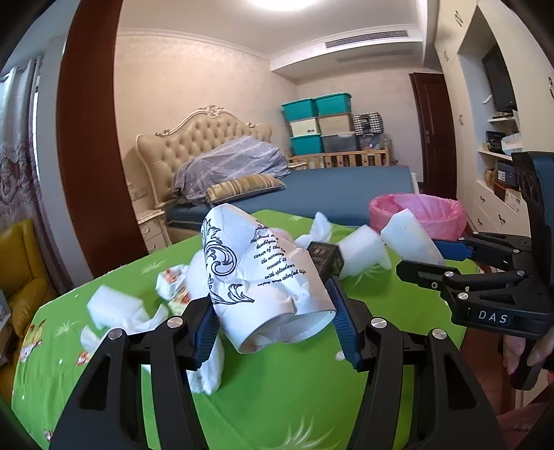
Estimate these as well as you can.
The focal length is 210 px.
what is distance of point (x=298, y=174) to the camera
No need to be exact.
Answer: approx. 219 cm
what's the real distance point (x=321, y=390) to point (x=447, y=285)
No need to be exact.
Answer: approx. 13 cm
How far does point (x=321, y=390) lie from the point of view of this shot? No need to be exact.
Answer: approx. 14 cm
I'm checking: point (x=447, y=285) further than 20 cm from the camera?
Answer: no
